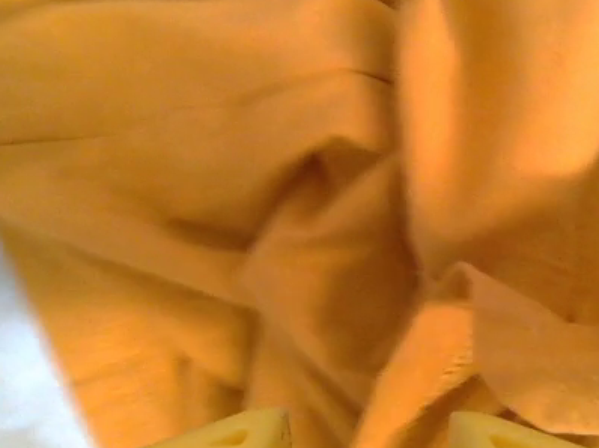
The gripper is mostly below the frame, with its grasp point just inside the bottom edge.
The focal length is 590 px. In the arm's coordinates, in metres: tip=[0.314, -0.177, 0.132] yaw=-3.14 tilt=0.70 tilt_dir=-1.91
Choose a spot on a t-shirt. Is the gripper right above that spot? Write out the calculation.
T-shirt: pixel (392, 384)
Spot straight below the gripper: (298, 397)
Offset right in the image: about 0.015 m
Offset up in the image: about 0.005 m
Image right, in the arm's axes = (cos(yaw), sin(yaw)) = (cos(-3.14), sin(-3.14)) = (-1.000, -0.002)
Image up, in the arm's axes = (-sin(yaw), cos(yaw)) = (0.002, -1.000)
Move = offset right * image right + offset up * image up = 0.015 * (-1.000, -0.002) + 0.005 * (0.002, -1.000) = (-0.015, -0.005) m
Goal = tip + move = (0.314, -0.177) + (-0.015, -0.005) = (0.299, -0.182) m
Distance to move = sqrt((-0.015)^2 + (-0.005)^2) = 0.016 m
Lined up (within 0.02 m)? 0.016 < 0.02, so yes
